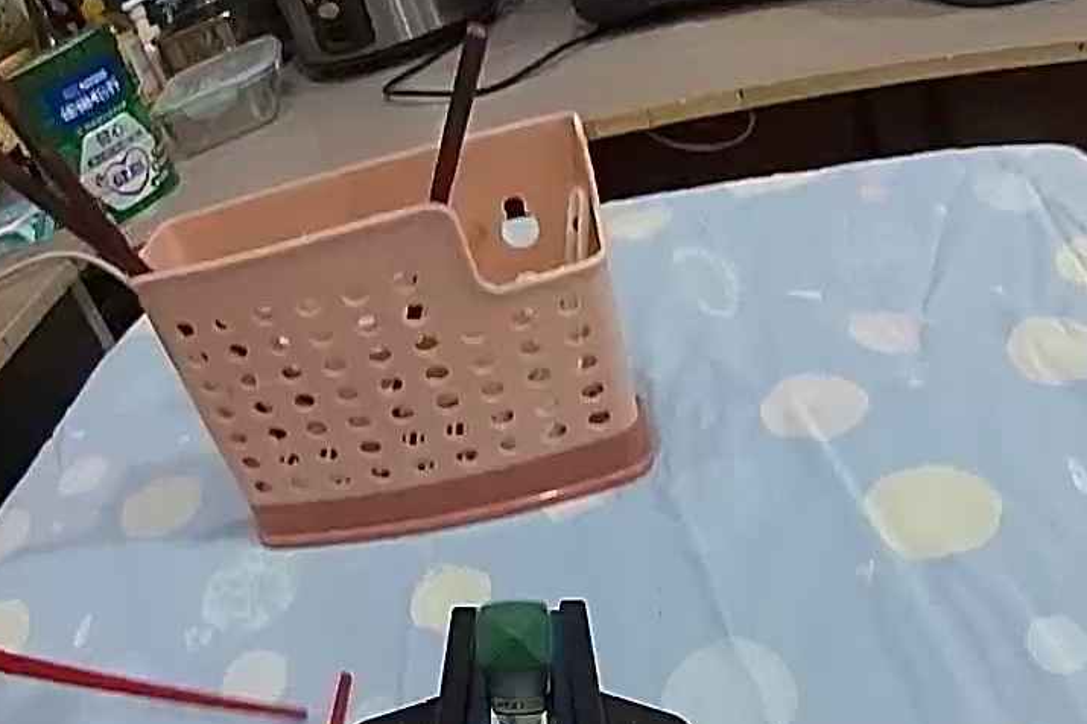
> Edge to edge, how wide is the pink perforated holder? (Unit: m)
Roughly 0.177 m
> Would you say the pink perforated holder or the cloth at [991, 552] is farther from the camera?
The pink perforated holder
